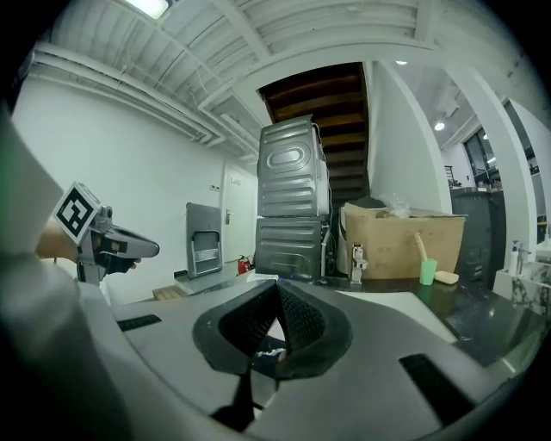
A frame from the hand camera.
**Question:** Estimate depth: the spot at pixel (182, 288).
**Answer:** About 140 cm

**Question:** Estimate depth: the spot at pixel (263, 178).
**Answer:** About 104 cm

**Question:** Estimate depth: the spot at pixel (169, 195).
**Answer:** About 158 cm

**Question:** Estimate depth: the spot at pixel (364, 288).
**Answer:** About 41 cm

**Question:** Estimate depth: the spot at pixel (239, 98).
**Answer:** About 129 cm

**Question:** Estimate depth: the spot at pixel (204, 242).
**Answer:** About 186 cm

